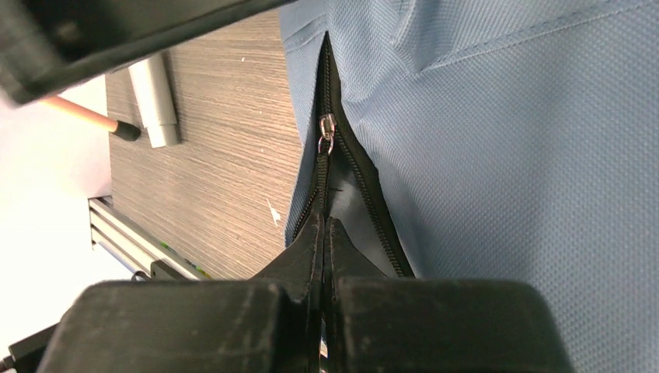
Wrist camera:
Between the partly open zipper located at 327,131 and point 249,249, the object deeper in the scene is point 249,249.
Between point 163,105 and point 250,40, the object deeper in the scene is point 163,105.
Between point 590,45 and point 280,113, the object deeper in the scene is point 280,113.
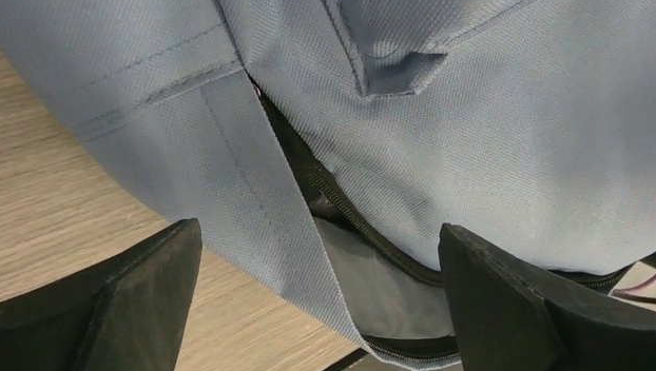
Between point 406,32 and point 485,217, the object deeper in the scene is point 485,217.
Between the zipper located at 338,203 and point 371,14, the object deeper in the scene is the zipper located at 338,203.
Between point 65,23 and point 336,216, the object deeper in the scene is point 336,216.
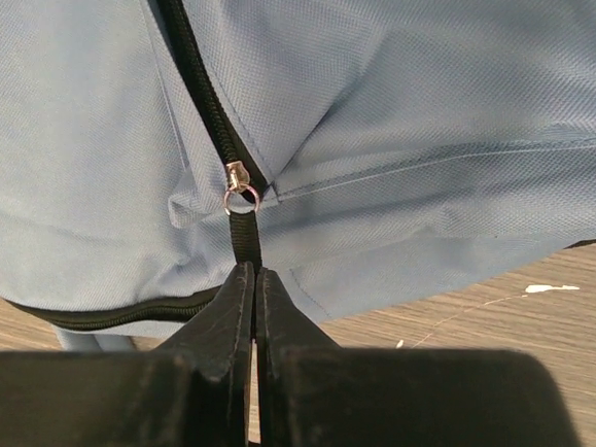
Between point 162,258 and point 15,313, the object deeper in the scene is point 15,313.
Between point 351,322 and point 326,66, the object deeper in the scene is point 351,322.
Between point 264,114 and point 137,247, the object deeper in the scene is point 137,247.
